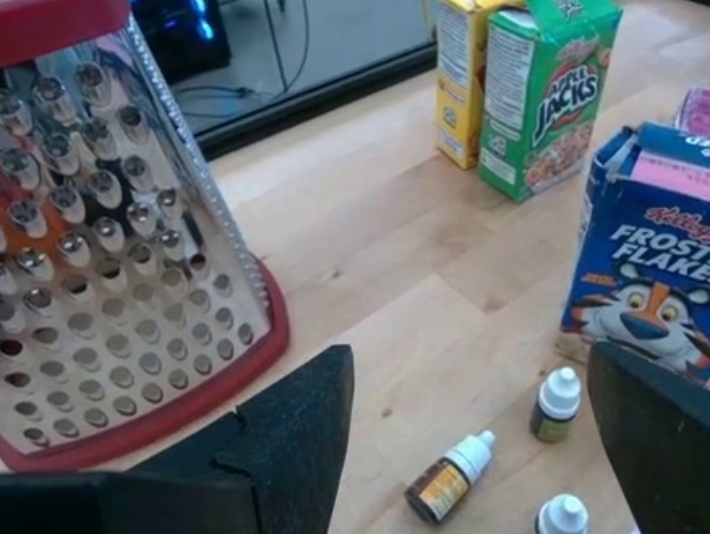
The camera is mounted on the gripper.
Would the blue carton located at (701, 205) be right of centre in a horizontally flipped copy of this image? no
To shift the view from the grater located at (93, 307) toward the small bottle located at (438, 490), should the camera pan right or left? right
Spin the picture half a turn in its own plane. Which side of the small bottle located at (438, 490) is the grater located at (93, 307) on then, right or left? right
